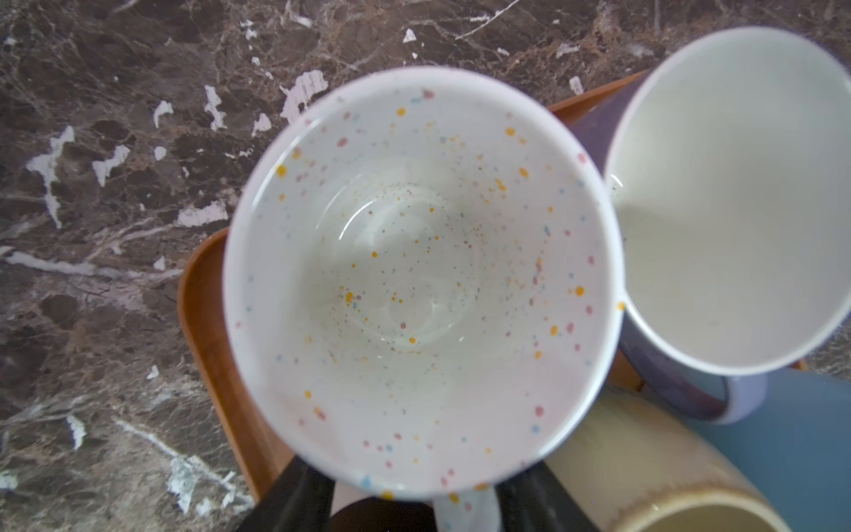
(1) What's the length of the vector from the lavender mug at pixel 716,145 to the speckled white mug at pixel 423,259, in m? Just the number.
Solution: 0.118
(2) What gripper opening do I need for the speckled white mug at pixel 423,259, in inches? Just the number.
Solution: 3.5
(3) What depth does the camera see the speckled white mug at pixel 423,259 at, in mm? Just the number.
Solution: 143
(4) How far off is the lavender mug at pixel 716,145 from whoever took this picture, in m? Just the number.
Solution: 0.108
